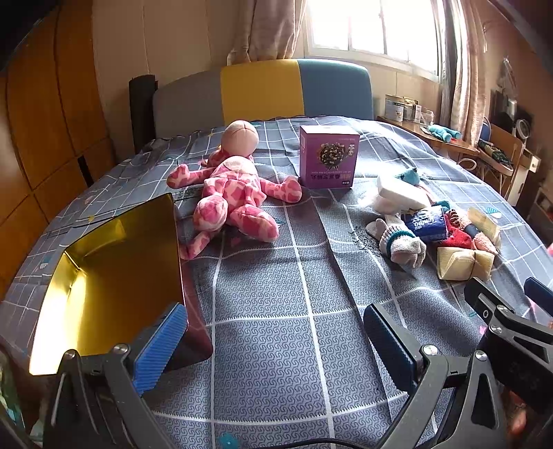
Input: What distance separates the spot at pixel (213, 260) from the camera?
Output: 281 mm
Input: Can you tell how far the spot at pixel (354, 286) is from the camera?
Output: 227 mm
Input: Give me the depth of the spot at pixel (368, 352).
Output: 169 mm
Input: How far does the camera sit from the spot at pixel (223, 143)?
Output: 370 mm
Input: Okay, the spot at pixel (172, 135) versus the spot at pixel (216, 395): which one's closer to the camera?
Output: the spot at pixel (216, 395)
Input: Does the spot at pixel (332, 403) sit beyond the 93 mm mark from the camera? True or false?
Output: true
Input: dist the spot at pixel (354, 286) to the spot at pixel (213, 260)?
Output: 185 mm
